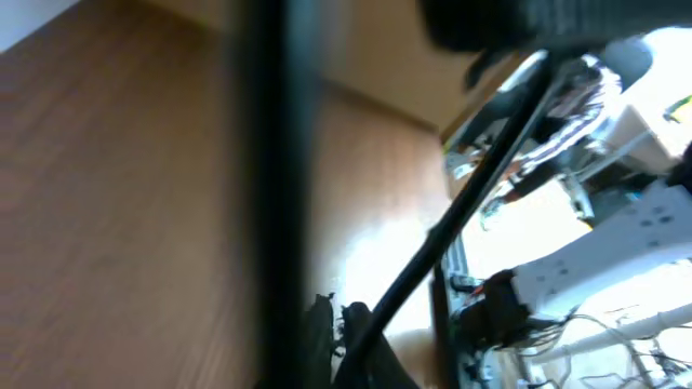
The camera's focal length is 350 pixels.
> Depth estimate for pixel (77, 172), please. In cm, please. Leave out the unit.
46
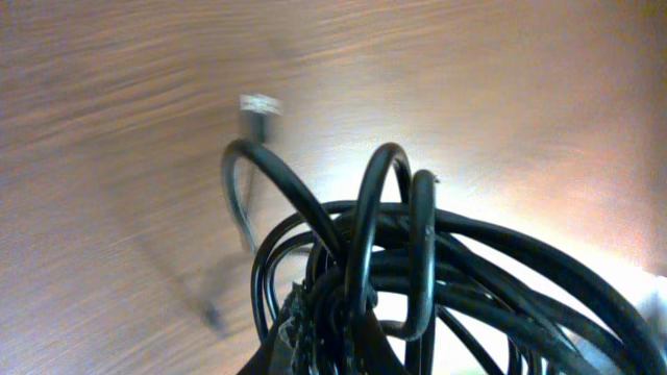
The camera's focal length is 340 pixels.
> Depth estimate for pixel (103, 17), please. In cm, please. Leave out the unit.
18
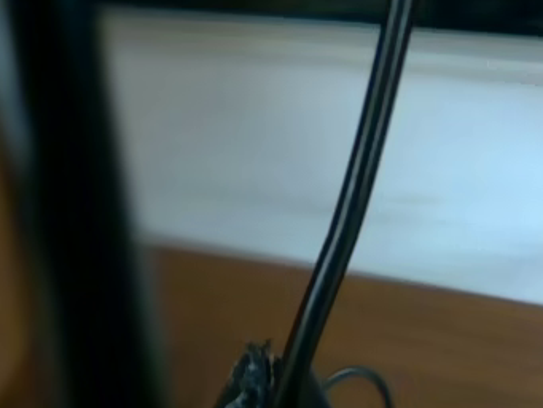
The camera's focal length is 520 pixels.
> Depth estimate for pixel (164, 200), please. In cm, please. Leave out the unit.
88
